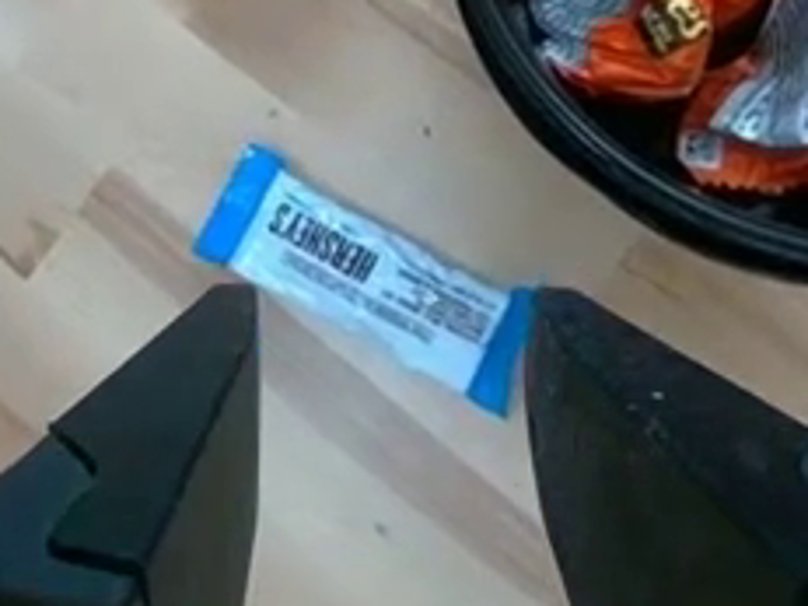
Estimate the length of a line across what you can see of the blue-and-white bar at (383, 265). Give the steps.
Actual span ~ 2.8 cm
Opposite edges: (350, 326), (402, 231)
Apparent span = sqrt((402 - 350)**2 + (326 - 231)**2) = 108 px
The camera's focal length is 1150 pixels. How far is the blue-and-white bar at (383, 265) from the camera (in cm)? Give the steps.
Distance = focal length * actual span / apparent span = 1150 * 2.8 / 108 = 29.8 cm
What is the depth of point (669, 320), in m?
0.289
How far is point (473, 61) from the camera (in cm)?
30.7
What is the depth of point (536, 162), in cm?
30.1
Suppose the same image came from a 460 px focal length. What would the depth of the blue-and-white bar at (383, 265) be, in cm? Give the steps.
Distance = focal length * actual span / apparent span = 460 * 2.8 / 108 = 11.9 cm
